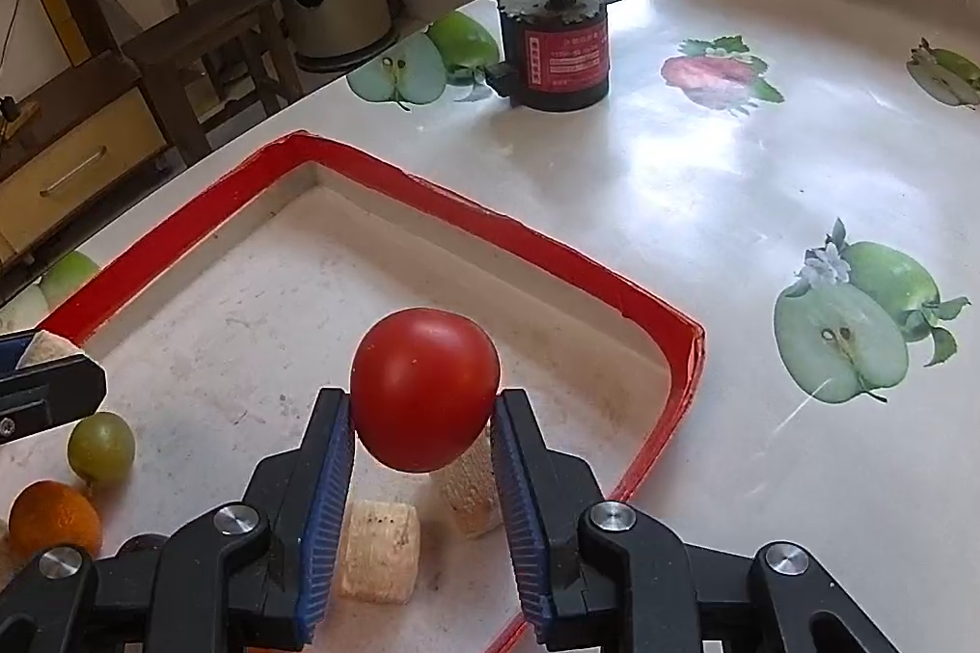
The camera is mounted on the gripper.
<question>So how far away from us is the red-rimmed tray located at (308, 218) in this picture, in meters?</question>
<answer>0.271 m</answer>
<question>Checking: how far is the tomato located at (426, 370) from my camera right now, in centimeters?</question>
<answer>11.0 cm</answer>
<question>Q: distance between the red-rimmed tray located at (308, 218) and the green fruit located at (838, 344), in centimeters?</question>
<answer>23.2 cm</answer>
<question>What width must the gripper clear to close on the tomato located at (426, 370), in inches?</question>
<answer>1.1 in</answer>
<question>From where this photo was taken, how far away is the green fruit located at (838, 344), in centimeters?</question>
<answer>17.9 cm</answer>
